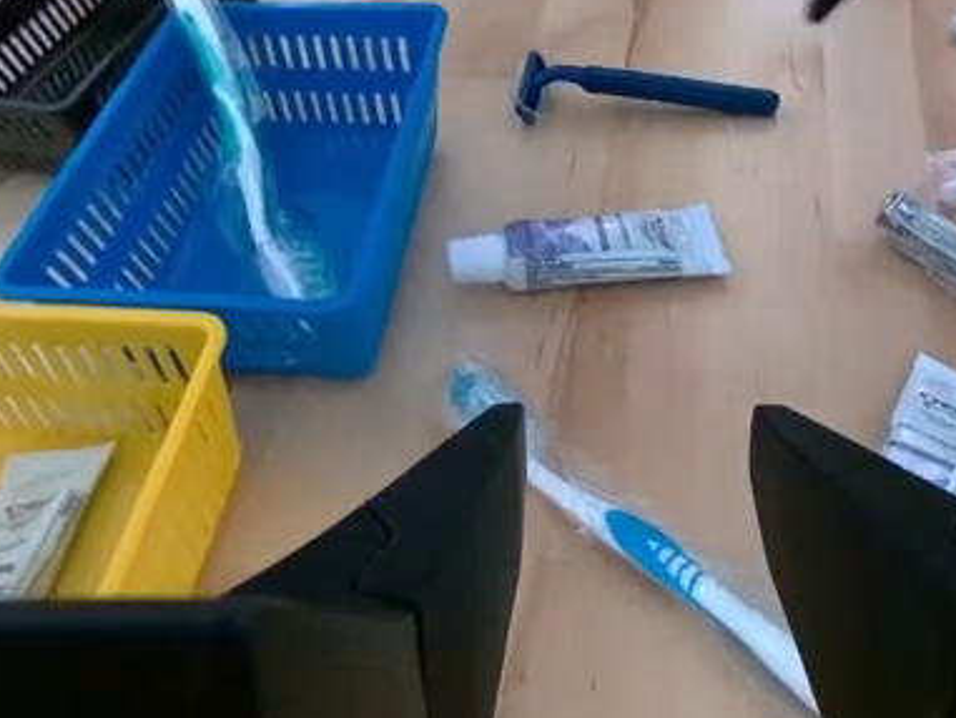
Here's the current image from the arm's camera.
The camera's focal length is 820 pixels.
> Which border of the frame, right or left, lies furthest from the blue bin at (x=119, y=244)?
right
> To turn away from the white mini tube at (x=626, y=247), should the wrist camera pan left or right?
left
